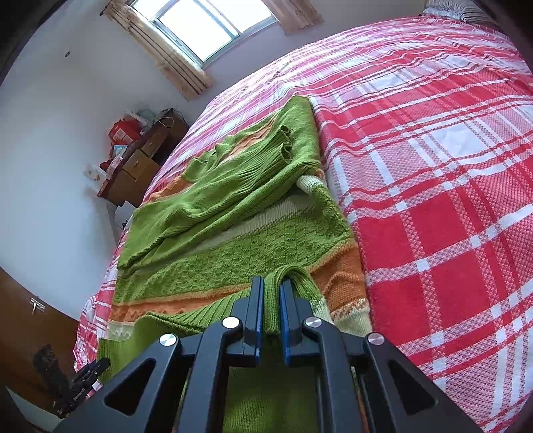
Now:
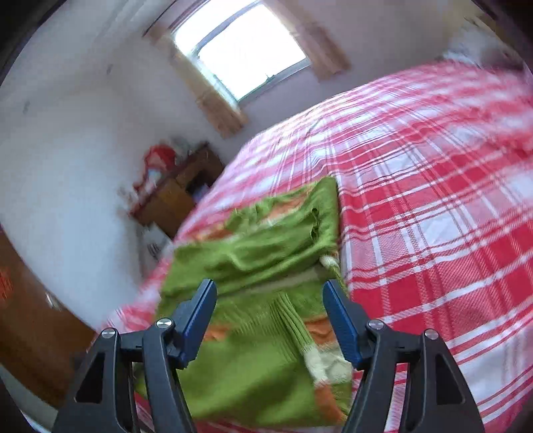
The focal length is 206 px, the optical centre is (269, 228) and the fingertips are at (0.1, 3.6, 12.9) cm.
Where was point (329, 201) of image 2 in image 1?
[303, 117]
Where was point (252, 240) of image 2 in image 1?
[209, 181]
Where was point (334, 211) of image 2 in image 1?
[311, 127]
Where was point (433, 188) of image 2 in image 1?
[435, 101]
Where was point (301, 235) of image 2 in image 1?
[269, 159]
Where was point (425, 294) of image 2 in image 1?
[468, 221]
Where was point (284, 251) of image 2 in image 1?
[248, 184]
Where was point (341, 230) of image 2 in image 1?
[324, 148]
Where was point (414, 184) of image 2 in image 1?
[411, 98]
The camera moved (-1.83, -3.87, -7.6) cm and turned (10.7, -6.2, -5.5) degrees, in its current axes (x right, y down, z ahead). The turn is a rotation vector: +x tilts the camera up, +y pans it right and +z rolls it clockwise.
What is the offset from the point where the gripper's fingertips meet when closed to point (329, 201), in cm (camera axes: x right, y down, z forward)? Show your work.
Same point in image 1: (303, 117)
Lens distortion: too large to triangulate
Estimated depth ≈ 28.8 cm
Right of the camera ≈ 8.9 cm
Down from the camera ≈ -4.0 cm
Offset = (right, down, depth) − fingertips = (8.9, -4.0, 28.8) − (0.1, 3.6, 12.9) = (8.8, -7.6, 15.9) cm
If I closed now, would that point be between the fingertips? no
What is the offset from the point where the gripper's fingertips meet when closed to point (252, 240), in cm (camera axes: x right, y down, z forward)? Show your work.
Same point in image 1: (209, 181)
Lens distortion: too large to triangulate
Estimated depth ≈ 35.3 cm
Right of the camera = (x − centre x) × depth / focal length = (252 − 269) × 35.3 / 206 = -2.9 cm
Down from the camera = (y − centre y) × depth / focal length = (240 − 228) × 35.3 / 206 = 2.1 cm
Offset = (right, down, depth) − fingertips = (-2.9, 2.1, 35.3) − (0.1, 3.6, 12.9) = (-3.0, -1.5, 22.4) cm
If I closed now, would that point be between the fingertips? no
